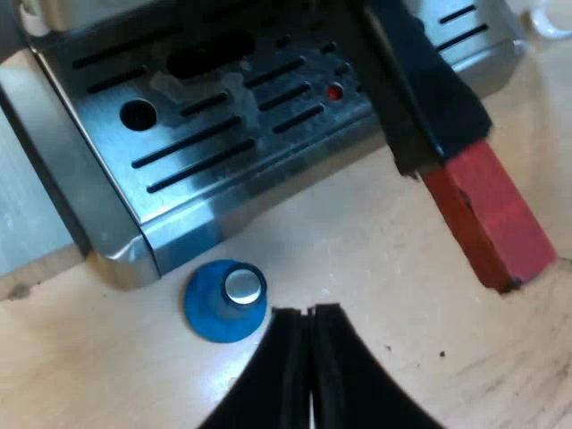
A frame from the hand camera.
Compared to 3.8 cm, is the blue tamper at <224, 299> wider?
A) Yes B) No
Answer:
A) Yes
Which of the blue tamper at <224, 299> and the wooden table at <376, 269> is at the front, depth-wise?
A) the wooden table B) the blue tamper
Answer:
B) the blue tamper
